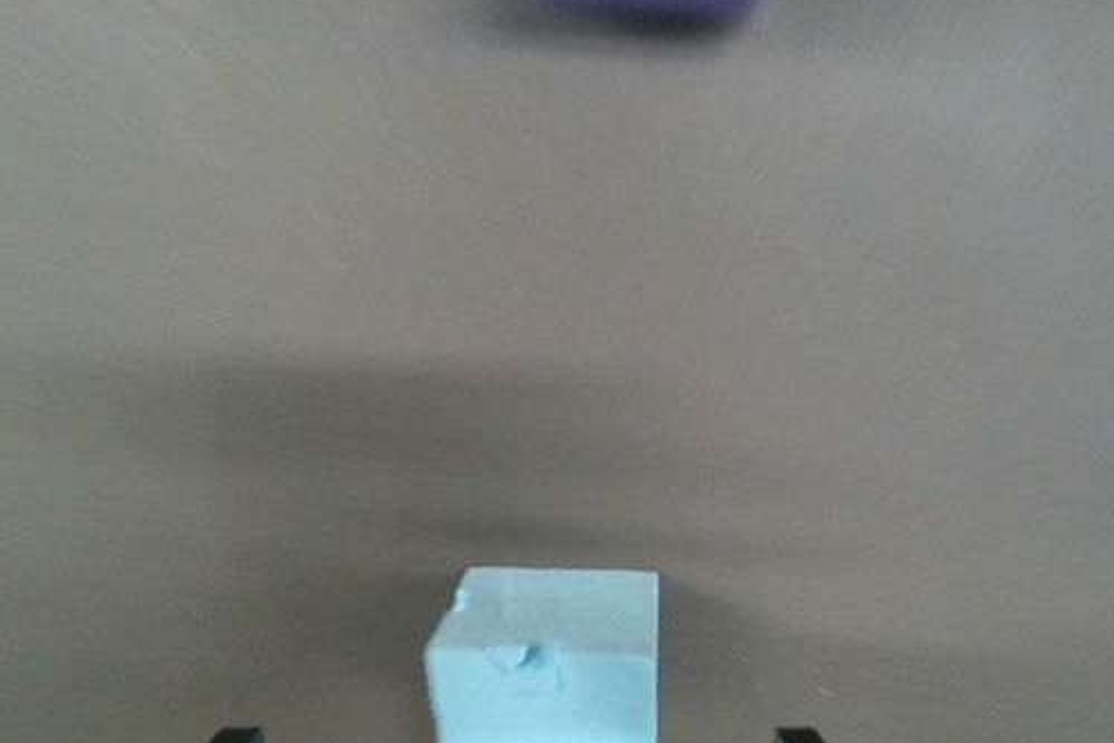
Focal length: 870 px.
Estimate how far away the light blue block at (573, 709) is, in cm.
22.4
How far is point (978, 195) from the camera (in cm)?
24.4
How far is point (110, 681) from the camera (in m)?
0.309
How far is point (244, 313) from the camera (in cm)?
27.0
